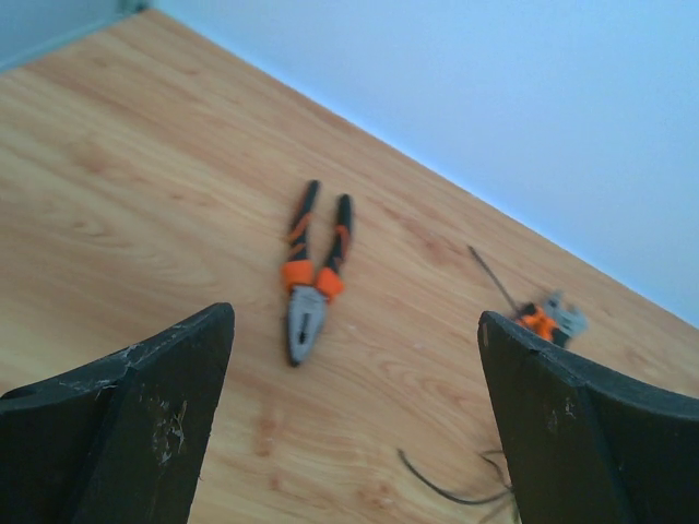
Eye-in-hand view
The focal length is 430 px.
From where the camera sits, does point (95, 371) lie nearer than point (188, 137)? Return a boolean. Answer: true
From where this photo was taken, how far away is point (120, 74)? Answer: 0.424 metres
Of point (251, 108) and point (249, 490), is the latter farther from the camera? Return a boolean. Answer: false
Distance of point (670, 168) from the lens? Answer: 0.541 metres
